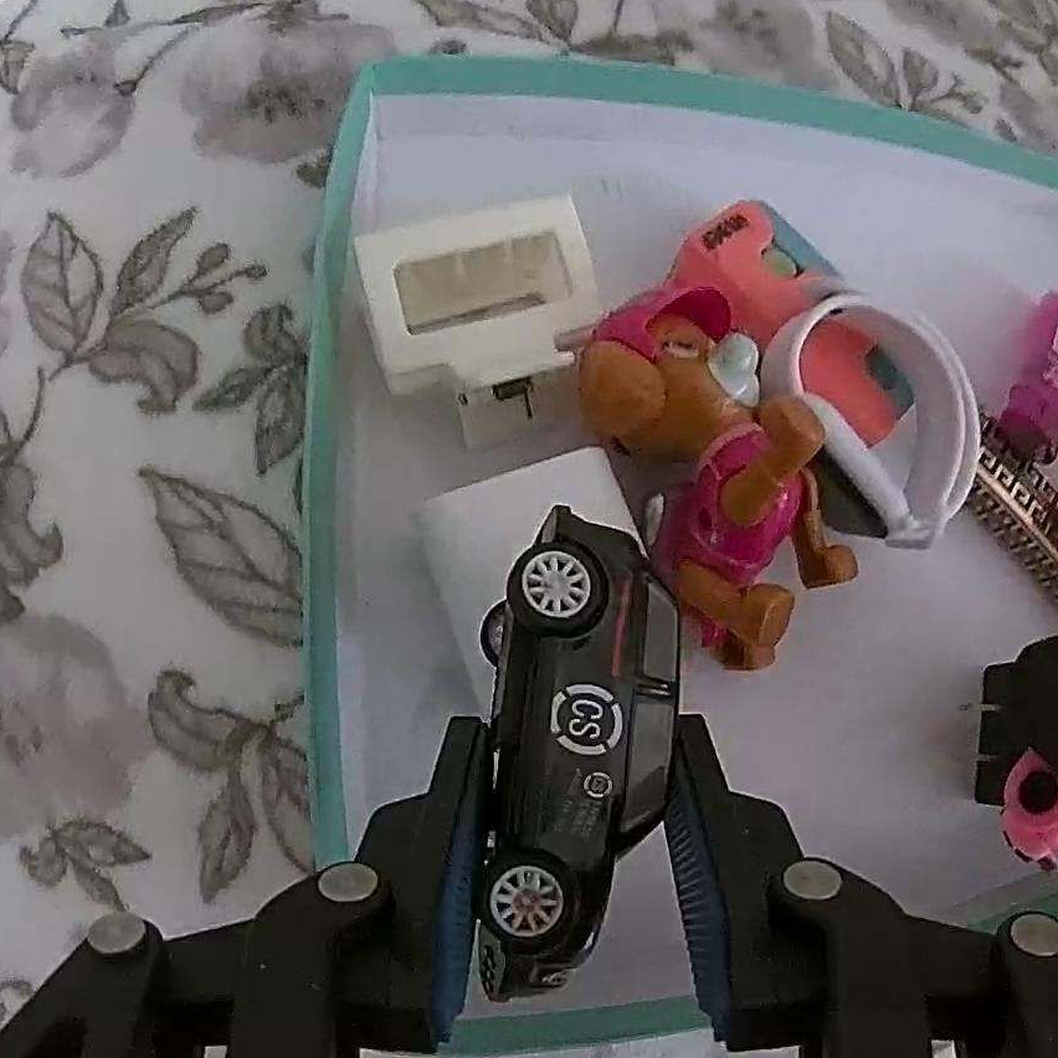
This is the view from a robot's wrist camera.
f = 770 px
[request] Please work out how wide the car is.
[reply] 24 millimeters.
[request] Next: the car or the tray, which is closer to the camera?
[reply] The car.
